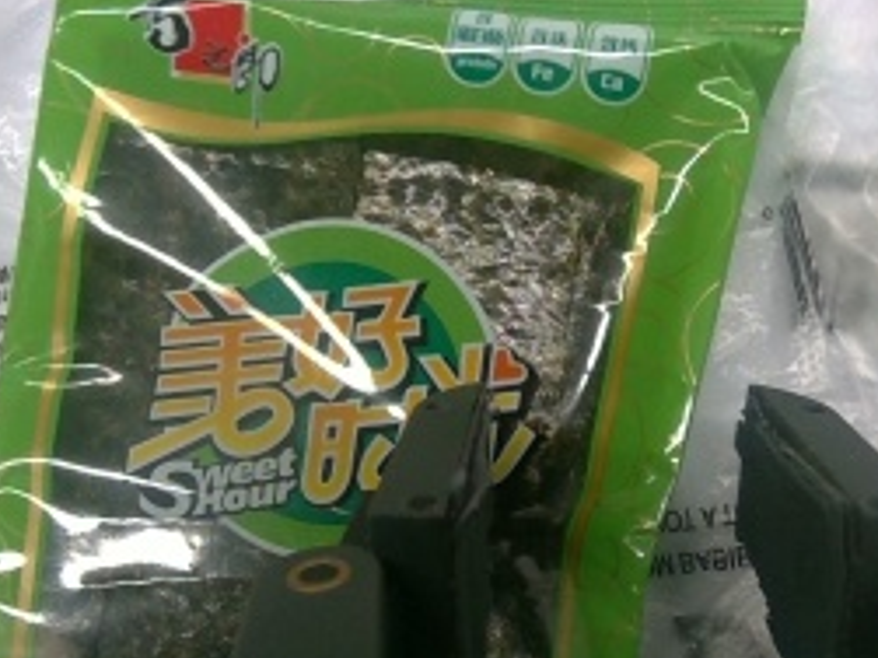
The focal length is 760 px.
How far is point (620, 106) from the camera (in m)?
0.10
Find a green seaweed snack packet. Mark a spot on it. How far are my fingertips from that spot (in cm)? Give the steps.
Where the fingertips would meet: pixel (611, 449), depth ≈ 11.2 cm
Green seaweed snack packet: pixel (386, 201), depth ≈ 11.0 cm
Ahead = object depth - fingertip depth = 11.0 - 11.2 = -0.2 cm
Right of the fingertips ≈ -3.3 cm
Down from the fingertips ≈ -3.6 cm
Straight-line distance = sqrt(ahead^2 + right^2 + down^2) = sqrt((-0.2)^2 + (-3.3)^2 + (-3.6)^2) = 4.9 cm
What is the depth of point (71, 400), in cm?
11.3
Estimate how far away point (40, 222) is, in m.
0.11
